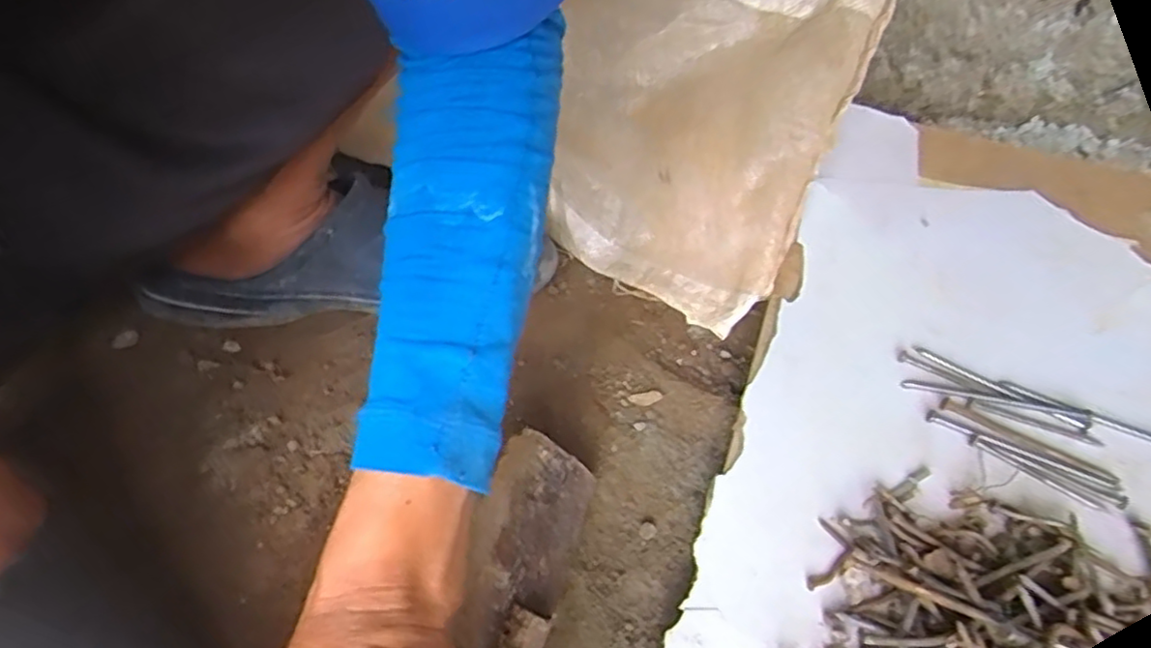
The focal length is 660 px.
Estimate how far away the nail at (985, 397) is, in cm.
40.4
